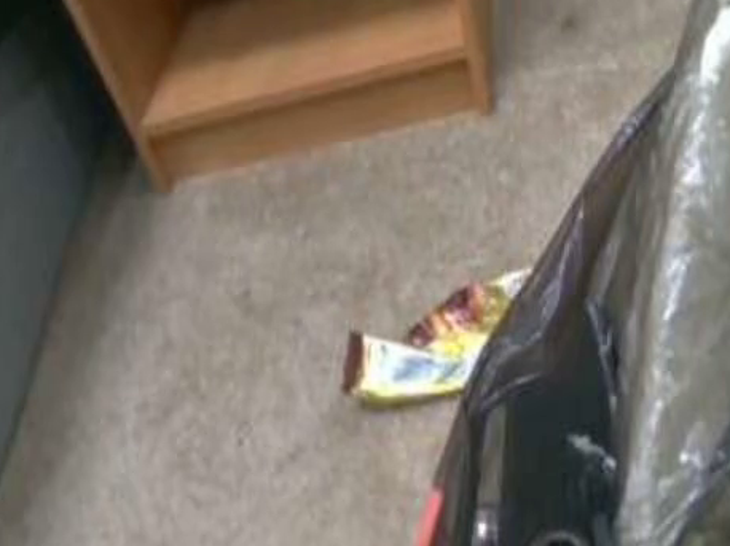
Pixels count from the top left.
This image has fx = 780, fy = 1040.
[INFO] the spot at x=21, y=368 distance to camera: 83.4 cm
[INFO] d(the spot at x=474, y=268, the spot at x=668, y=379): 63.3 cm
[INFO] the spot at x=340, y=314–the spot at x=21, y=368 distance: 31.9 cm
